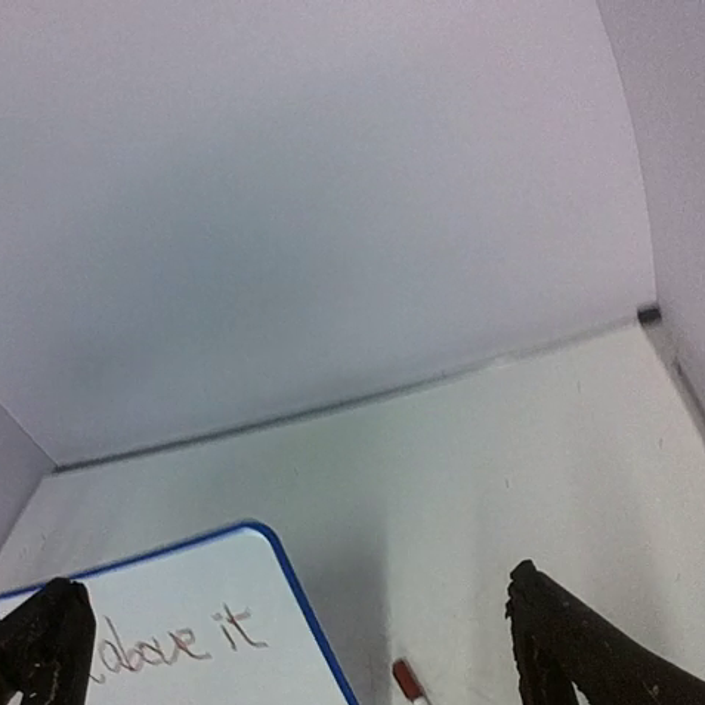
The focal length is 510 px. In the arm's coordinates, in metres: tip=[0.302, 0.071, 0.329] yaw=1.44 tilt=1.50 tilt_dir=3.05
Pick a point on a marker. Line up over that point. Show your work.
Marker: at (402, 673)
Going straight down, the gripper lands: below the picture
Gap right in the picture ≈ -0.069 m
Gap up in the picture ≈ 0.122 m
Picture right, in the arm's axes = (cos(yaw), sin(yaw)) = (cos(1.44), sin(1.44)) = (0.130, 0.991)
Picture up, in the arm's axes = (-sin(yaw), cos(yaw)) = (-0.991, 0.130)
Move = gap right × picture right + gap up × picture up = -0.069 × (0.130, 0.991) + 0.122 × (-0.991, 0.130) = (-0.130, -0.053) m
Goal = tip + move = (0.302, 0.071) + (-0.130, -0.053) = (0.172, 0.018) m
Distance to move = √((-0.130)² + (-0.053)²) = 0.140 m
Lined up to begin with (within 0.02 m)? 0.140 ≥ 0.02, so no
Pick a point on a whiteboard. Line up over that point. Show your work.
Whiteboard: at (206, 621)
Going straight down, the gripper lands: below the picture
Gap right in the picture ≈ -0.167 m
Gap up in the picture ≈ 0.129 m
Picture right, in the arm's axes = (cos(yaw), sin(yaw)) = (cos(1.44), sin(1.44)) = (0.130, 0.991)
Picture up, in the arm's axes = (-sin(yaw), cos(yaw)) = (-0.991, 0.130)
Move = gap right × picture right + gap up × picture up = -0.167 × (0.130, 0.991) + 0.129 × (-0.991, 0.130) = (-0.150, -0.149) m
Goal = tip + move = (0.302, 0.071) + (-0.150, -0.149) = (0.152, -0.078) m
Distance to move = √((-0.150)² + (-0.149)²) = 0.211 m
Lined up to begin with (within 0.02 m)? 0.211 ≥ 0.02, so no
